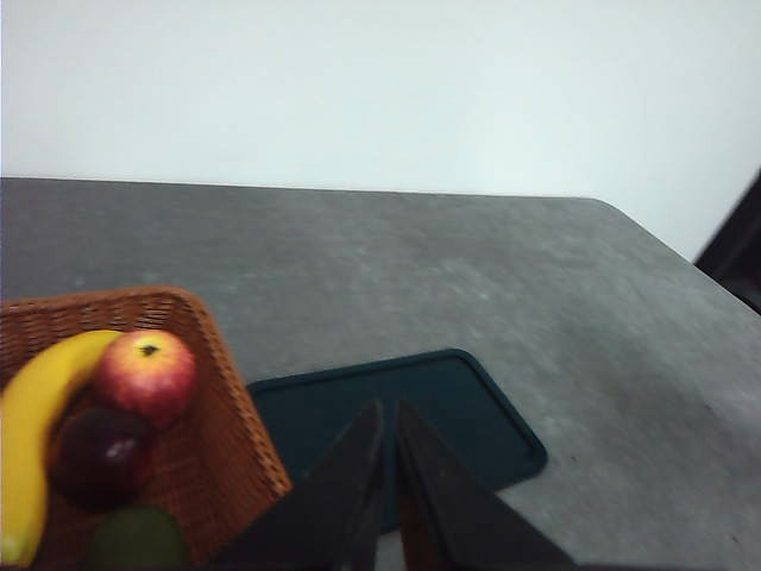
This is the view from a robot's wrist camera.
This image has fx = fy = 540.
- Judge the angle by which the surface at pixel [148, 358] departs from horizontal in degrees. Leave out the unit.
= 13
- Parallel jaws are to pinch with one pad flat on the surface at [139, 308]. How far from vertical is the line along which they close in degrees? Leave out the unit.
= 72
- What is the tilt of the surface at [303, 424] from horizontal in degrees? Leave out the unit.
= 0
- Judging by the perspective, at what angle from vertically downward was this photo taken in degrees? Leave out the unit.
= 57
